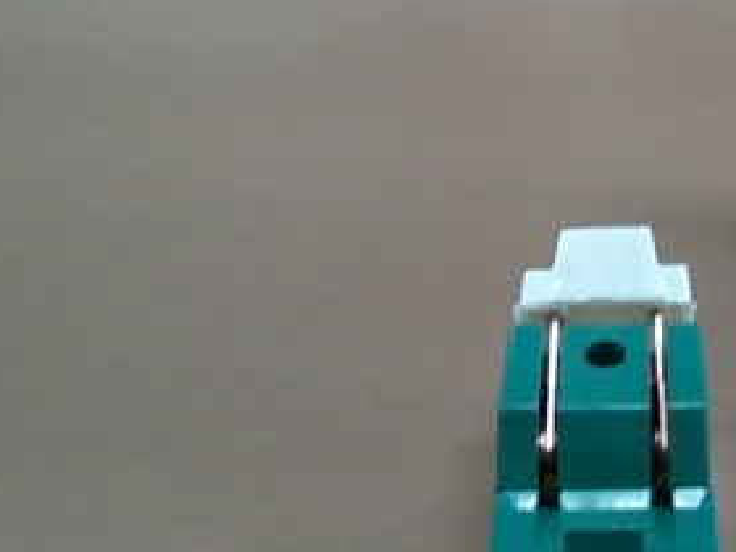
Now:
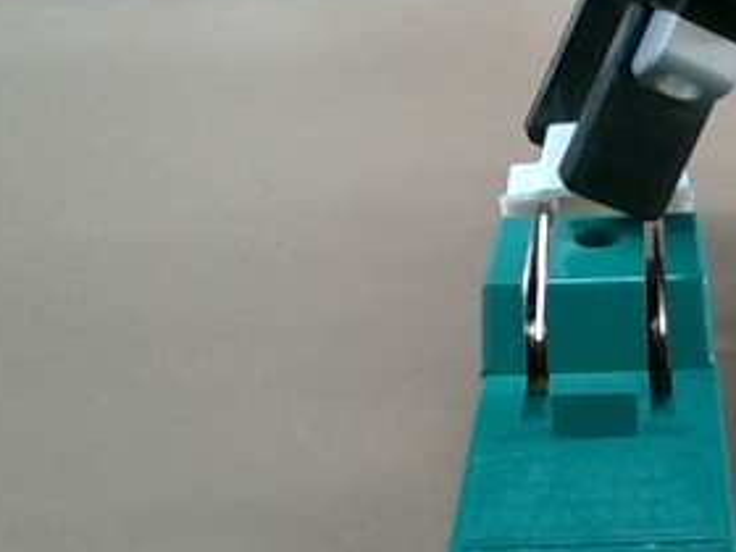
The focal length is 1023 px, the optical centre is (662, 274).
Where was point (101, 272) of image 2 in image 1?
[118, 311]
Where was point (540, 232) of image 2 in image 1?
[551, 344]
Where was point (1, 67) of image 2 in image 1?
[1, 55]
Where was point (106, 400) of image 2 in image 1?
[132, 461]
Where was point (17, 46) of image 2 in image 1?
[15, 29]
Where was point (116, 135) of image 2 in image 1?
[123, 145]
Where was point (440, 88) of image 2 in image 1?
[442, 95]
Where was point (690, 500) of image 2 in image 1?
out of view
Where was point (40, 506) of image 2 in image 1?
out of view
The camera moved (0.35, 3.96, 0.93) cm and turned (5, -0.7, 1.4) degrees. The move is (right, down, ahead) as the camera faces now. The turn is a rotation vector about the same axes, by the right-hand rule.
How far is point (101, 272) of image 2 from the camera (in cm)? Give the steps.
Same point in image 1: (118, 311)
Lens distortion: small
With the camera's turn undone = (118, 311) rotated by (-5, 0.7, -1.4) degrees = (132, 414)
Disparity in y = 414 - 272 = 142 px
Pixels from centre = 414 - 274 = 140 px
Depth = (focal length * move down - pixels from centre * move ahead) / disparity = (1023 * 3.96 - 140 * 0.93) / 142 = (4051.08 - 130.2) / 142 = 3920.88 / 142 = 27.6 cm
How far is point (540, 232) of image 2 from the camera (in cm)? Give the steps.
Same point in image 1: (551, 344)
Lens distortion: small
With the camera's turn undone = (551, 344) rotated by (-5, 0.7, -1.4) degrees = (565, 437)
Disparity in y = 437 - 232 = 205 px
Pixels from centre = 437 - 274 = 163 px
Depth = (focal length * move down - pixels from centre * move ahead) / disparity = (1023 * 3.96 - 163 * 0.93) / 205 = (4051.08 - 151.59) / 205 = 3899.49 / 205 = 19.0 cm
